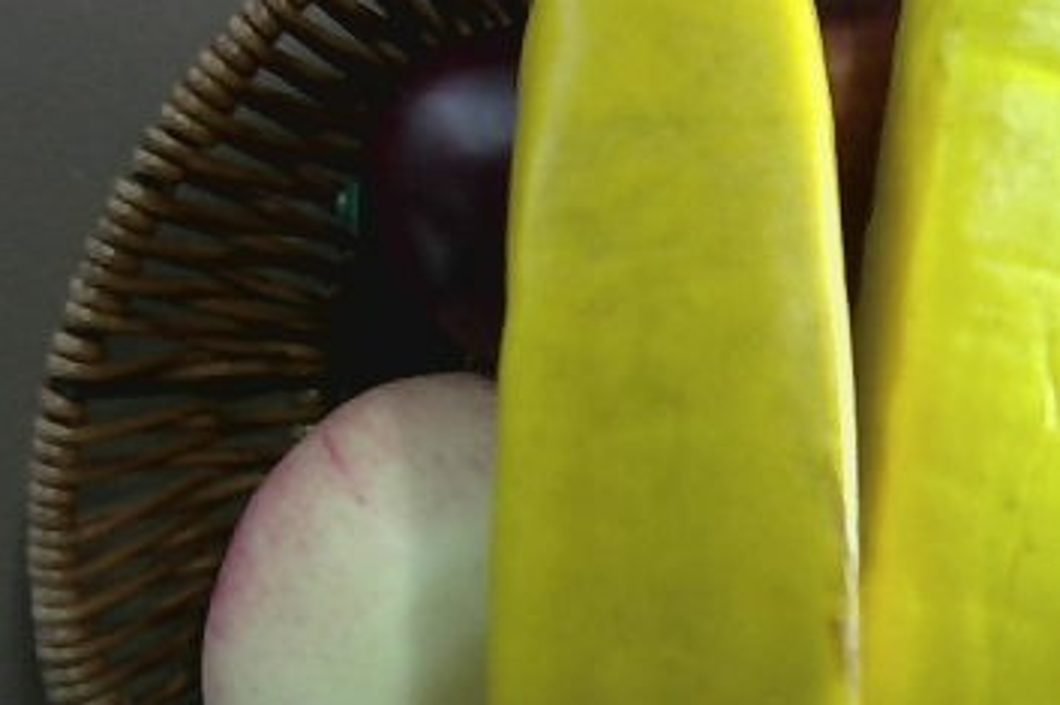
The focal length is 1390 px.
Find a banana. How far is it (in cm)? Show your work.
Location: (671, 622)
Edge pixels: (502, 344), (848, 344)
Apparent size = 848 − 502 = 346 px
Physical size ≈ 3.6 cm
Distance = focal length × physical size ÷ apparent size = 1390 × 3.6 ÷ 346 = 14.5 cm
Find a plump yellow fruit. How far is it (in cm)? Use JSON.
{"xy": [1025, 316], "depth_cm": 15.3}
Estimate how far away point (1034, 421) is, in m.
0.152
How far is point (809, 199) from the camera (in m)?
0.144
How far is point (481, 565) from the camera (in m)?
0.178
